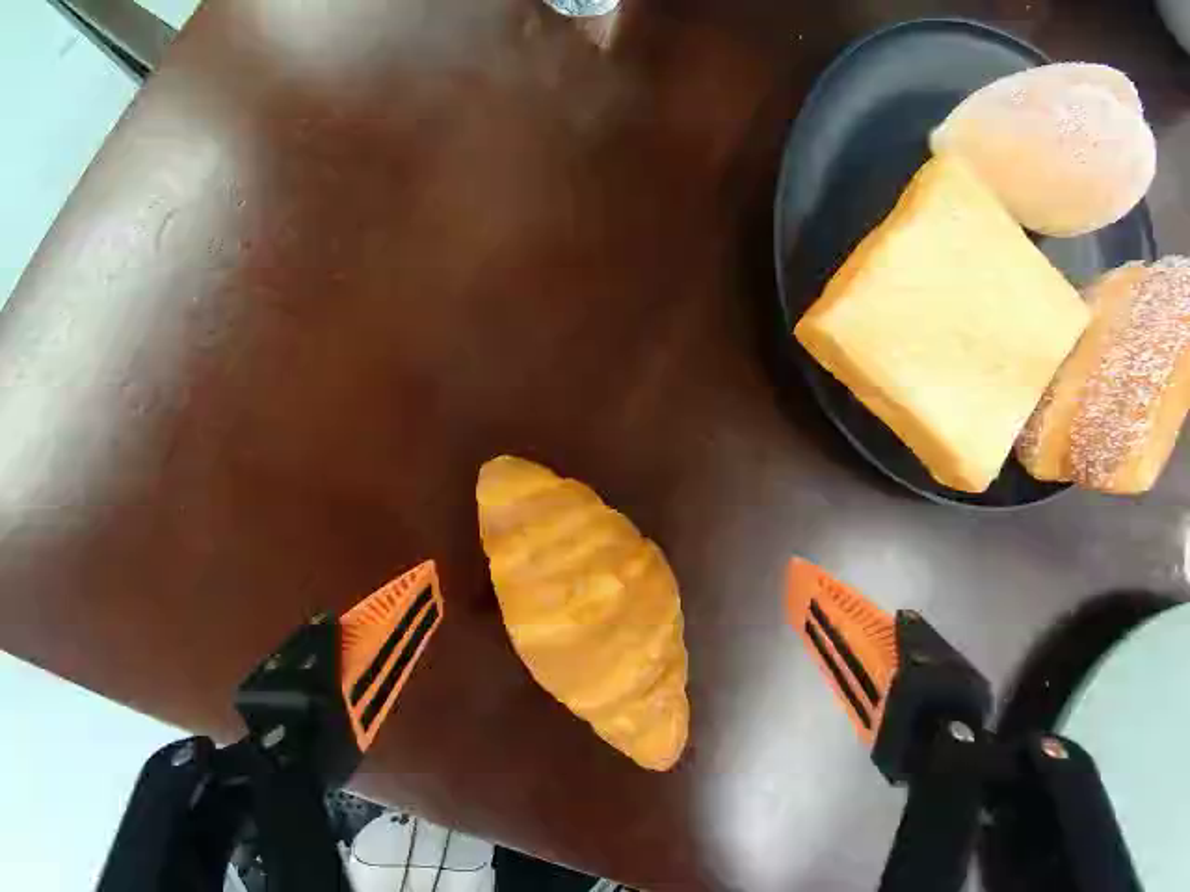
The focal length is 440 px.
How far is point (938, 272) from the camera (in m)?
0.19
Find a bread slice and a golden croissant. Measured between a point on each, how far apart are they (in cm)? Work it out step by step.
Bread slice: pixel (949, 324), depth ≈ 19.0 cm
Golden croissant: pixel (584, 586), depth ≈ 15.8 cm
Gap across the image ≈ 18.7 cm
Depth gap = 19.0 - 15.8 = 3.2 cm
Straight-line distance = sqrt(gap across the image^2 + depth gap^2) = sqrt(18.7^2 + 3.2^2) = 19.0 cm
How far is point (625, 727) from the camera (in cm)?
17.0
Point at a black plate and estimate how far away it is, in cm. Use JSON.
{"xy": [858, 144], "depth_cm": 21.6}
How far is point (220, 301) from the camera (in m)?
0.17
